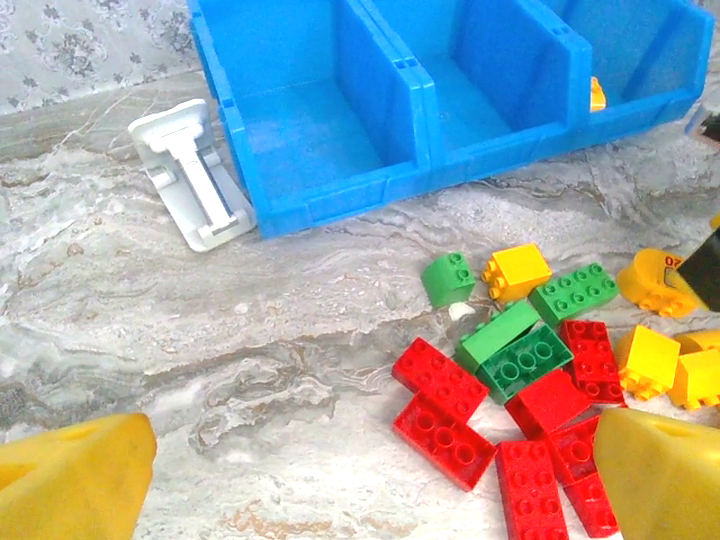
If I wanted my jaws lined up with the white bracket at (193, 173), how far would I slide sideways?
14.8 centimetres to the left
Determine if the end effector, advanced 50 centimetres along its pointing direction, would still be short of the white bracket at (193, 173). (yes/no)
no
